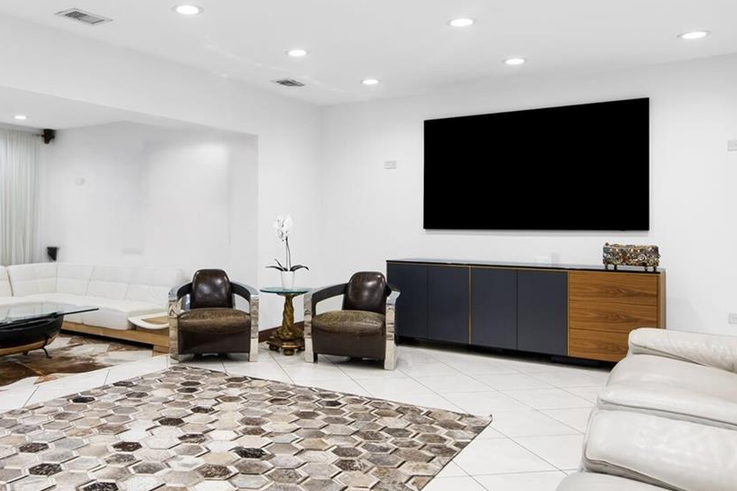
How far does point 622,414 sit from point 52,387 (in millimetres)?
4075

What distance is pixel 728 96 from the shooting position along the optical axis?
6.01 meters

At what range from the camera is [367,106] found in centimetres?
740

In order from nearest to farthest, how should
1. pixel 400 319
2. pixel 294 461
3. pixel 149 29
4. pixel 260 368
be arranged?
pixel 294 461 < pixel 149 29 < pixel 260 368 < pixel 400 319

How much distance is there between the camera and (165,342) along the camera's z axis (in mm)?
6341

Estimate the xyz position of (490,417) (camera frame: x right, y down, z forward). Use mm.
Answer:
(776, 1147, 4555)

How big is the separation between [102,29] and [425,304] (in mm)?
4045

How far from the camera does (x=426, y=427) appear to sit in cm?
423

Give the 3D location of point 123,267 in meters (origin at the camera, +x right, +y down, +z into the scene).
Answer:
(-2.93, 0.27, 7.24)

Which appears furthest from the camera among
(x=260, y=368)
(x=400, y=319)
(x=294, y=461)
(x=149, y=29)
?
(x=400, y=319)

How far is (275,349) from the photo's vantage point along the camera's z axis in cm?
650

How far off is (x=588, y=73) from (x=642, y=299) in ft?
7.03

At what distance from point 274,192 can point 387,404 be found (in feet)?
9.74

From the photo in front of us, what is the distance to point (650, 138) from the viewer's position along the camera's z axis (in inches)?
246

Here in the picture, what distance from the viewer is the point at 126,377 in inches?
203

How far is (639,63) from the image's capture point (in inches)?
243

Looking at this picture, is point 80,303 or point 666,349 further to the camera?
point 80,303

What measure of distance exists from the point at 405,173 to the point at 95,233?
158 inches

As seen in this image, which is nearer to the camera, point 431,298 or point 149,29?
point 149,29

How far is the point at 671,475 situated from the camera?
2.23m

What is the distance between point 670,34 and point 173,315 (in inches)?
184

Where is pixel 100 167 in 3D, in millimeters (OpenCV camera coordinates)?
(-3460, -1006, 7716)

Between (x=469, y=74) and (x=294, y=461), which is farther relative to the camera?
(x=469, y=74)
